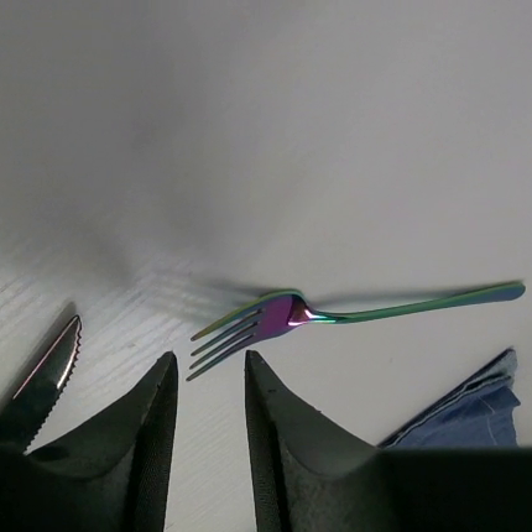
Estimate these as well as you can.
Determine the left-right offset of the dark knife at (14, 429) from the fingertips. 6.7 centimeters left
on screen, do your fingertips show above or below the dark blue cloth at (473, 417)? above
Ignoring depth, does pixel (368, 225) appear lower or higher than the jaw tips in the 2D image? higher
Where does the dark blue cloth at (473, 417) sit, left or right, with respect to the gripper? right
